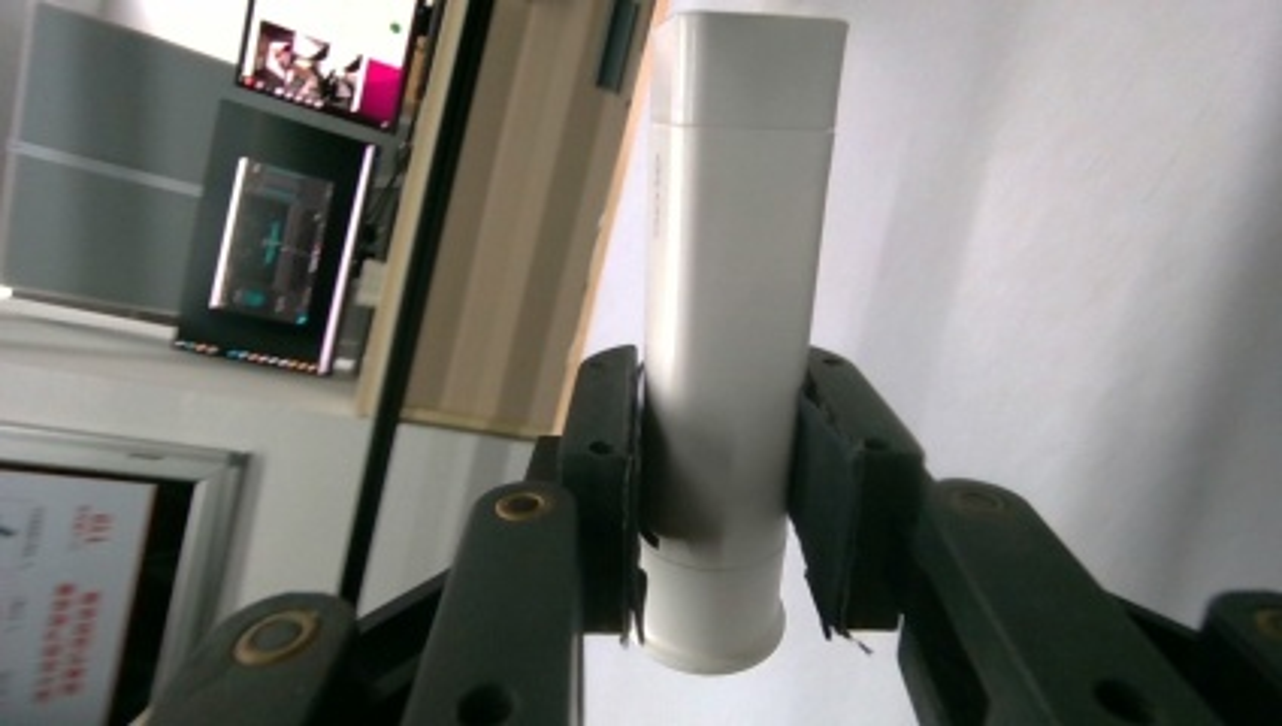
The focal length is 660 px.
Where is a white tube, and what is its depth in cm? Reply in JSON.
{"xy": [745, 68], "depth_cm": 7.3}
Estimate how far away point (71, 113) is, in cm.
155.9
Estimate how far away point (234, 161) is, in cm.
161.6
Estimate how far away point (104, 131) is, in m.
1.59
